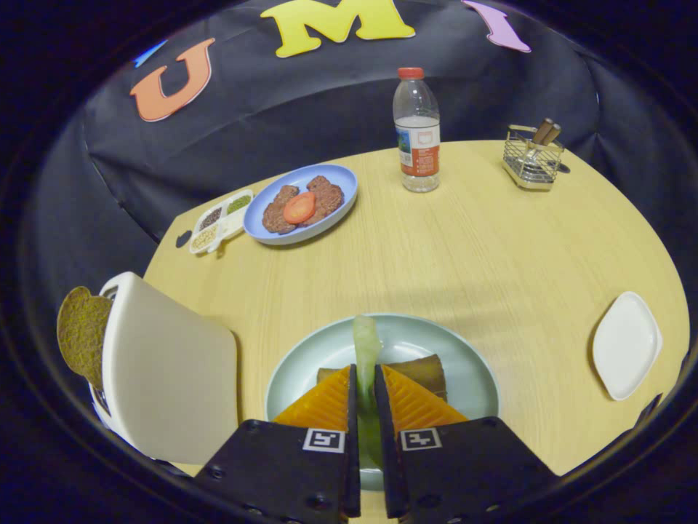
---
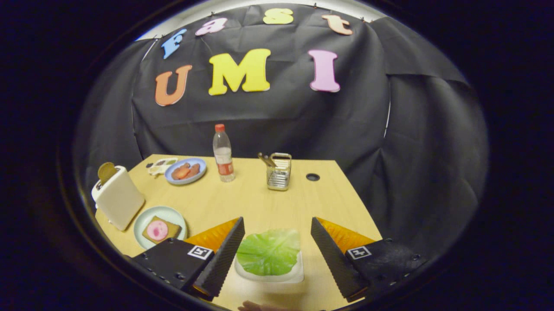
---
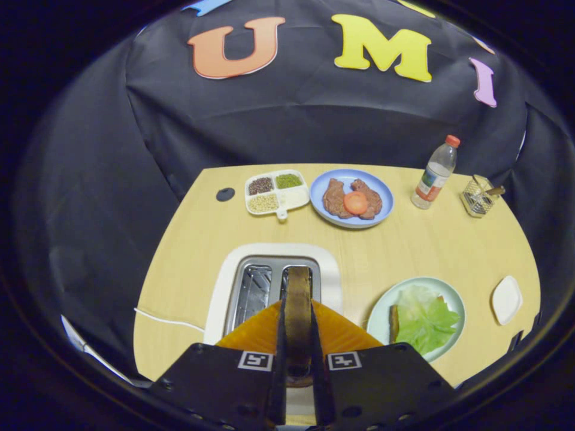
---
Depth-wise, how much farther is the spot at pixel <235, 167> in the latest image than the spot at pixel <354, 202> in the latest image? 20.4 centimeters.
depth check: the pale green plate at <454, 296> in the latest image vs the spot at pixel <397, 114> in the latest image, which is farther The spot at pixel <397, 114> in the latest image.
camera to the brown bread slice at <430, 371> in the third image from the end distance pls 15.7 centimeters.
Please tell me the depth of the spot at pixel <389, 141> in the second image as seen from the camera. 64.1 centimeters.
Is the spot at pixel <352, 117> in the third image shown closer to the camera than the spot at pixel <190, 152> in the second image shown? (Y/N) Y.
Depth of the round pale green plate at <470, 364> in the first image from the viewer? 15.5 centimeters.
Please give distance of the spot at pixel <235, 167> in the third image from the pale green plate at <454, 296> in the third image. 72.9 centimeters.
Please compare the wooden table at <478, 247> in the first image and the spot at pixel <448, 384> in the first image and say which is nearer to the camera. The spot at pixel <448, 384> in the first image.
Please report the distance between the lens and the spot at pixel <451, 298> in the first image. 22.1 centimeters.
